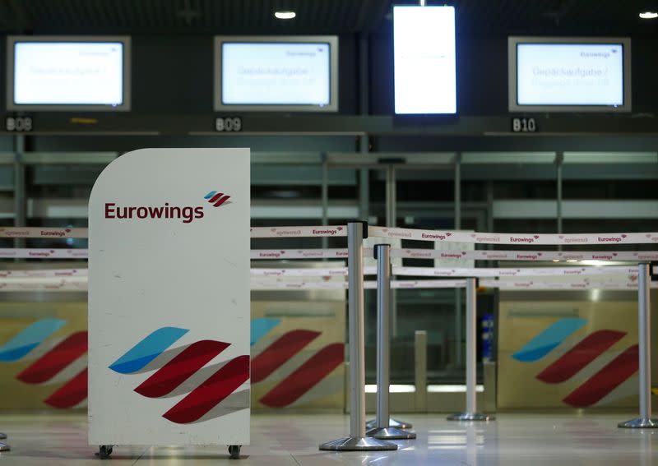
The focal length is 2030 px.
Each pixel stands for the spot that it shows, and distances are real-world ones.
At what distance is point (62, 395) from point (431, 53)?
18.6ft

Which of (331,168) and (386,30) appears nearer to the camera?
(331,168)

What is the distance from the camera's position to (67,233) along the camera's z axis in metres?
14.0

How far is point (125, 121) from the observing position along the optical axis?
75.5 ft

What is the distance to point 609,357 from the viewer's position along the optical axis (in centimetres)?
2042

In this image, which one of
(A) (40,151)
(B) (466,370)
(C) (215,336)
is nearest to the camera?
(C) (215,336)

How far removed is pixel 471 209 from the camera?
2505 centimetres

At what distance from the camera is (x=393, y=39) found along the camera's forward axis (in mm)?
22078

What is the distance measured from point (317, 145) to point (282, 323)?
9476 mm

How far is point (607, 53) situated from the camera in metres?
23.7

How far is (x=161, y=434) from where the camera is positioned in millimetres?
10648

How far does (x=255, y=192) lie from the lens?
24.6 metres

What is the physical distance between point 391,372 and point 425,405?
3.46 feet

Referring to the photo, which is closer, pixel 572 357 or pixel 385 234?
pixel 385 234

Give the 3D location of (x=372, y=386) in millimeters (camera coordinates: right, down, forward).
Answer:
(415, 1479, 19562)

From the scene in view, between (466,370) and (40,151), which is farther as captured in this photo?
(40,151)

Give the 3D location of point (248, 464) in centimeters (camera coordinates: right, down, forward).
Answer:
(-40, 117, 1023)

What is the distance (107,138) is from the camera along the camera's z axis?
28922mm

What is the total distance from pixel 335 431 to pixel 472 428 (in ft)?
3.96

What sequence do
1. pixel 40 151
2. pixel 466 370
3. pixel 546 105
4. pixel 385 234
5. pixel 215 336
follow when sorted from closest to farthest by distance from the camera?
1. pixel 215 336
2. pixel 385 234
3. pixel 466 370
4. pixel 546 105
5. pixel 40 151

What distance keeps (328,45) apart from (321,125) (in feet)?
2.98

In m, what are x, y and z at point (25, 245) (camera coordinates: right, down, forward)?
(-3.58, 0.15, 23.94)

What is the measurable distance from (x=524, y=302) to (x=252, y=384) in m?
2.89
